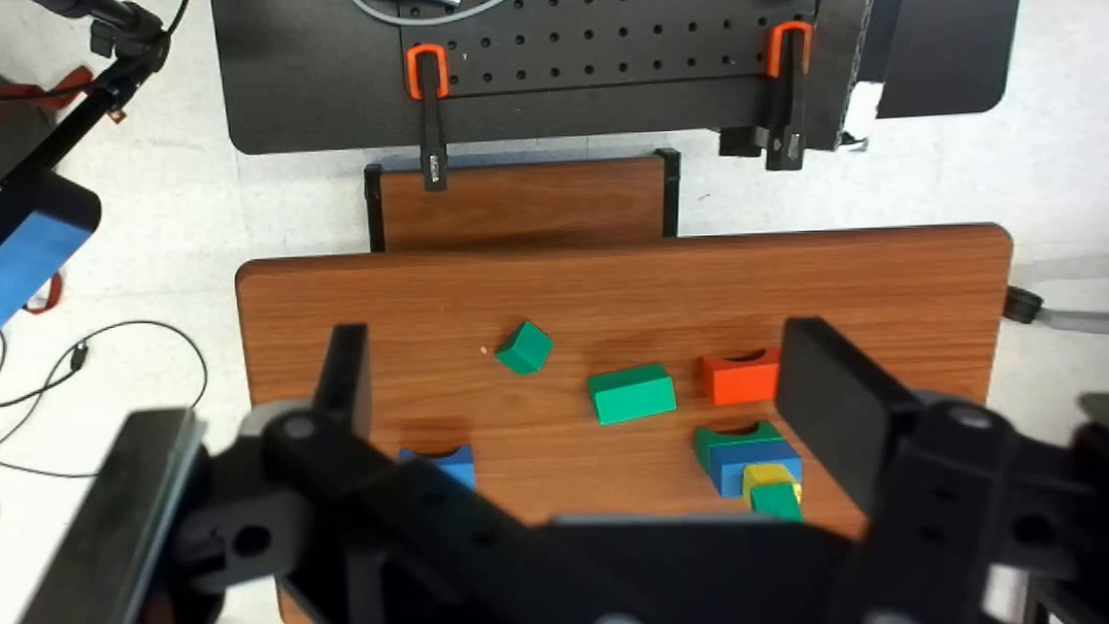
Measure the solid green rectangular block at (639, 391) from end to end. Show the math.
True span ≈ 6.2 cm
Edge pixels: (593, 401), (672, 384)
Span in pixels = √((672 - 593)² + (401 - 384)²) = 81 px
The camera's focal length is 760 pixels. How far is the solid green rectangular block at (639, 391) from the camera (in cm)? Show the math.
Distance = focal length · true span / span in pixels = 760 · 6.2 / 81 = 58.2 cm
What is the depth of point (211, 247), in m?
1.438
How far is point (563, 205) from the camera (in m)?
1.213
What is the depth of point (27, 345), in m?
1.499
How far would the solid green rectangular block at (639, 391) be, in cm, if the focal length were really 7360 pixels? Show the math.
Distance = focal length · true span / span in pixels = 7360 · 6.2 / 81 = 563.4 cm
